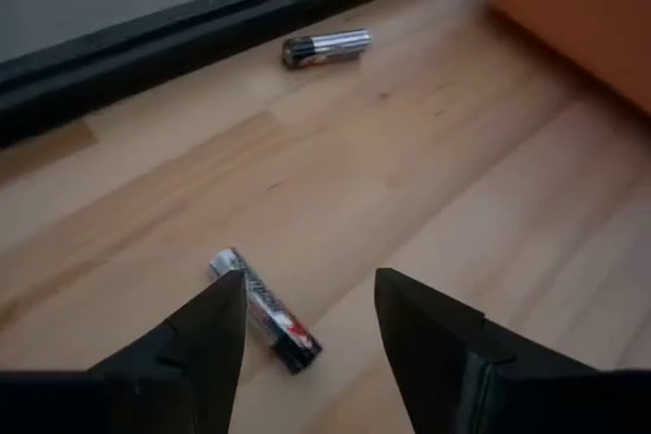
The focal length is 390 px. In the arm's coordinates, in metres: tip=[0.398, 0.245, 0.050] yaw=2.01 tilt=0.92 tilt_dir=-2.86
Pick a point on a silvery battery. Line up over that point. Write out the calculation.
Silvery battery: pixel (293, 342)
Where the gripper would land: (279, 325)
Gap right in the image ≈ 0.005 m
Gap up in the image ≈ -0.007 m
Image right, in the arm's axes = (cos(yaw), sin(yaw)) = (cos(2.01), sin(2.01)) = (-0.425, 0.905)
Image up, in the arm's axes = (-sin(yaw), cos(yaw)) = (-0.905, -0.425)
Move = gap right × image right + gap up × image up = 0.005 × (-0.425, 0.905) + (-0.007) × (-0.905, -0.425) = (0.004, 0.007) m
Target = tip + move = (0.398, 0.245) + (0.004, 0.007) = (0.402, 0.252) m
Distance to move = √(0.004² + 0.007²) = 0.008 m
Already lined up (within 0.02 m)? 0.008 < 0.02, so yes
